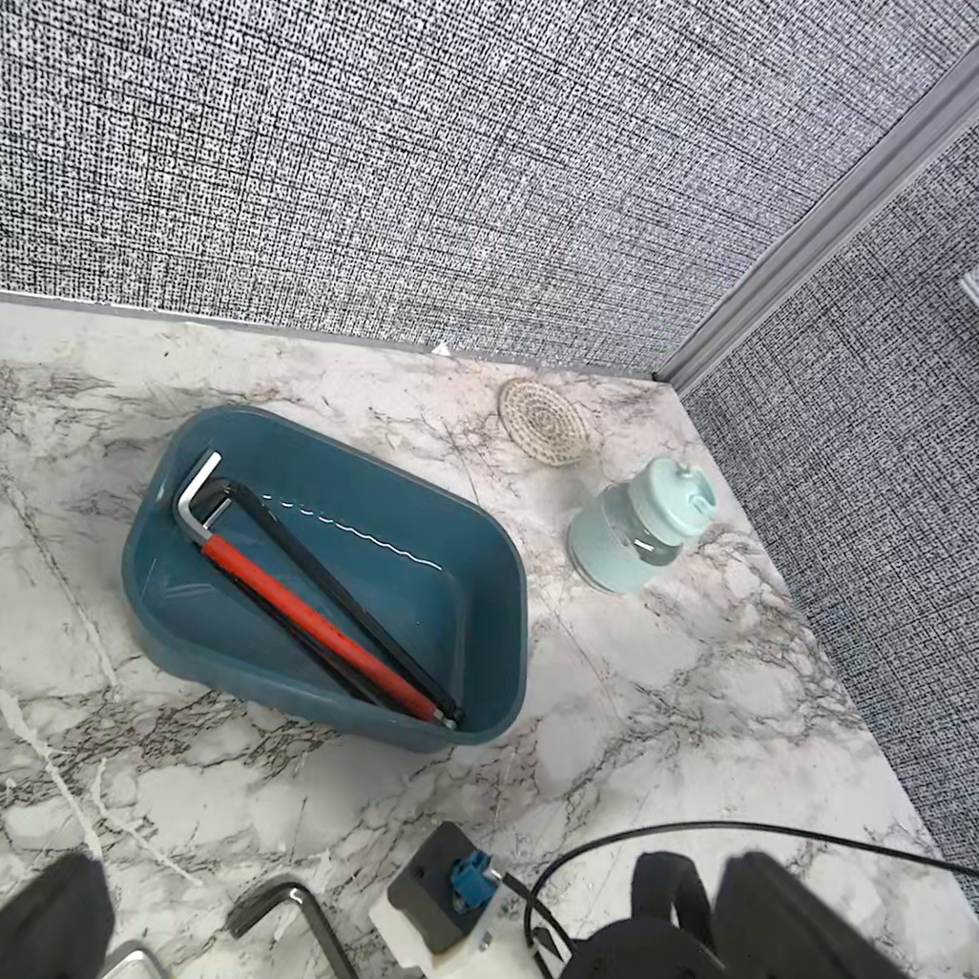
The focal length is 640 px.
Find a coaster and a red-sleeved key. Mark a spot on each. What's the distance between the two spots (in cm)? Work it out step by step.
Coaster: pixel (542, 422), depth ≈ 64.6 cm
Red-sleeved key: pixel (308, 619), depth ≈ 39.8 cm
Difference in the image plane ≈ 25.1 cm
Depth difference = 64.6 - 39.8 = 24.8 cm
Distance = sqrt(difference in the image plane^2 + depth difference^2) = sqrt(25.1^2 + 24.8^2) = 35.3 cm
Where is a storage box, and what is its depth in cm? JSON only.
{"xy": [398, 570], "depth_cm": 46.9}
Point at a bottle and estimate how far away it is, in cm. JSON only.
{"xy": [633, 525], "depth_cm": 51.6}
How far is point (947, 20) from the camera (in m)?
0.552
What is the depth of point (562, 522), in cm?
58.1
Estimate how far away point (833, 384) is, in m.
0.701
